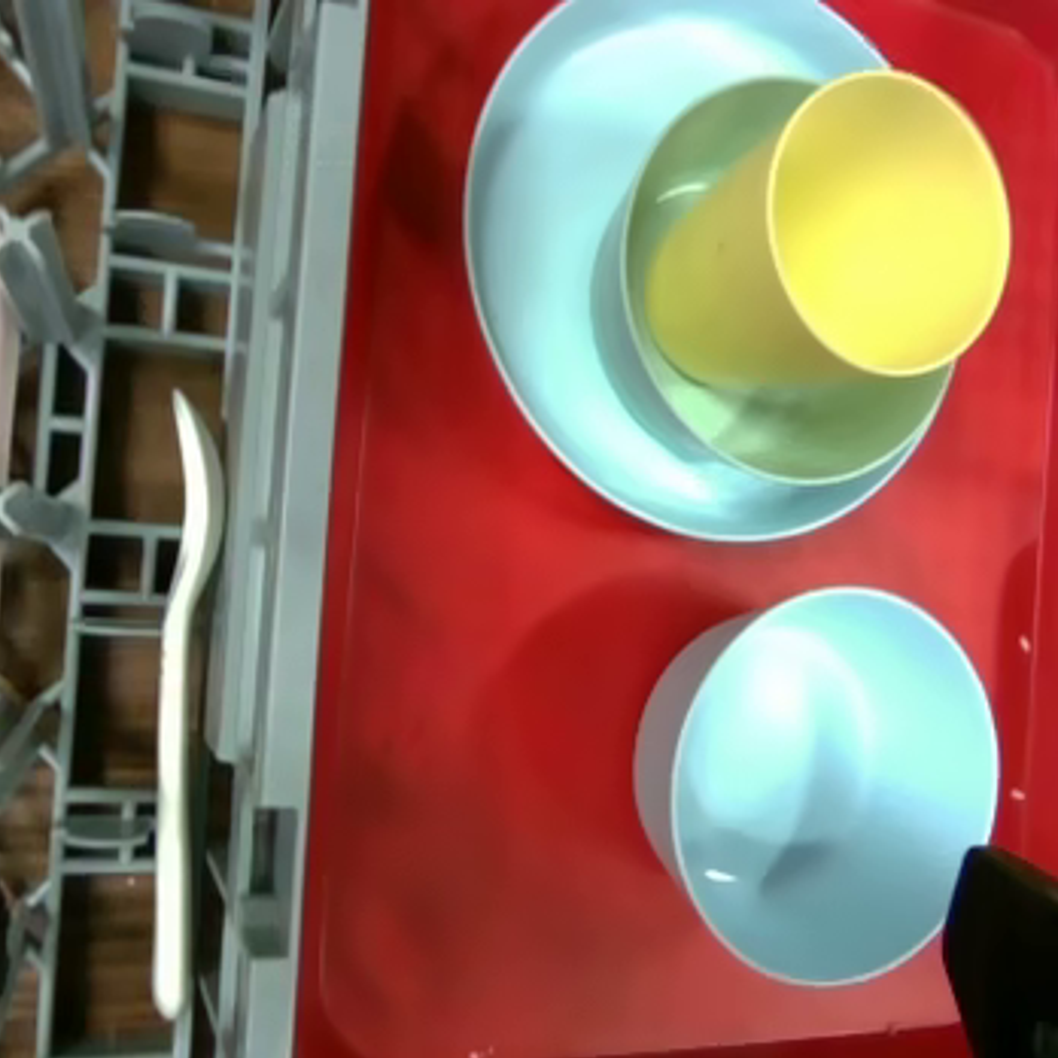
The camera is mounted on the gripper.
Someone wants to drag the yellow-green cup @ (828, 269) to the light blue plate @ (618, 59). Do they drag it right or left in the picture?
left

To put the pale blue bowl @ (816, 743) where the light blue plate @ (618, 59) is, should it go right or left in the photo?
left

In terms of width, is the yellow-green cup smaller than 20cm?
yes

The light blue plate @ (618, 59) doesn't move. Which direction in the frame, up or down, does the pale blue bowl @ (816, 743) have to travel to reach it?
up

